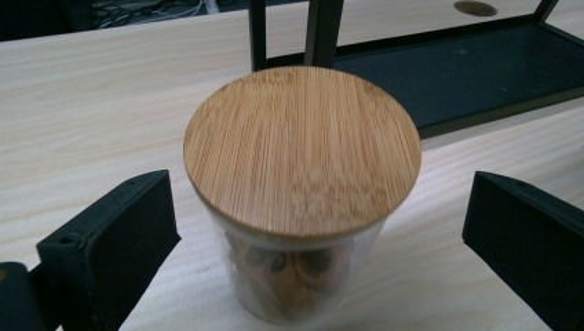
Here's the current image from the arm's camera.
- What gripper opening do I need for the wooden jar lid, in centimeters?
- Maybe 6 centimeters.
